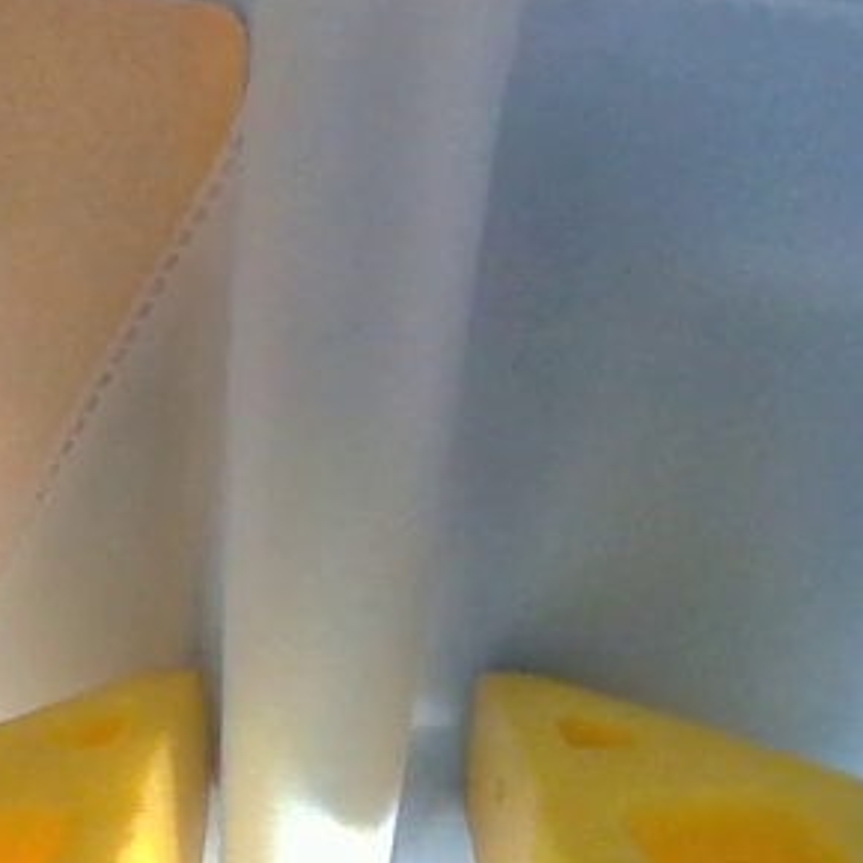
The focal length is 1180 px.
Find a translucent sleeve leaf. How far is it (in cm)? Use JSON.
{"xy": [361, 308], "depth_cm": 8.3}
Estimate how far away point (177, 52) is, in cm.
8.4
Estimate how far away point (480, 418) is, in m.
0.09
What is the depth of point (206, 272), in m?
0.09
